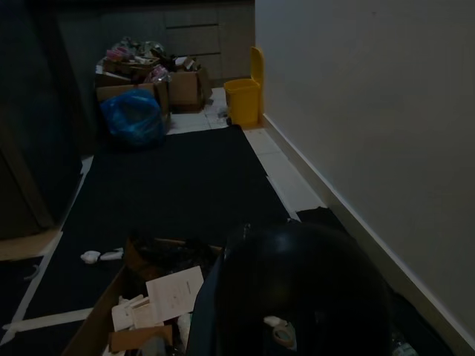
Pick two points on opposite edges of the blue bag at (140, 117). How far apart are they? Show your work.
Real size: about 28.8 cm
Endpoints: (109, 129), (160, 111)
Size in the image = sqrt((160 - 109)^2 + (129 - 111)^2) = 54 px
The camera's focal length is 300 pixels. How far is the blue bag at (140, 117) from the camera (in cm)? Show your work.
Distance = focal length * real size / size in the image = 300 * 28.8 / 54 = 160.0 cm
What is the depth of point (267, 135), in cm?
172.2
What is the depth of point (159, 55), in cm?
206.5
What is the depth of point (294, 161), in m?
1.40
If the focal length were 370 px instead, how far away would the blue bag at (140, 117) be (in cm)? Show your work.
Distance = focal length * real size / size in the image = 370 * 28.8 / 54 = 197.3 cm
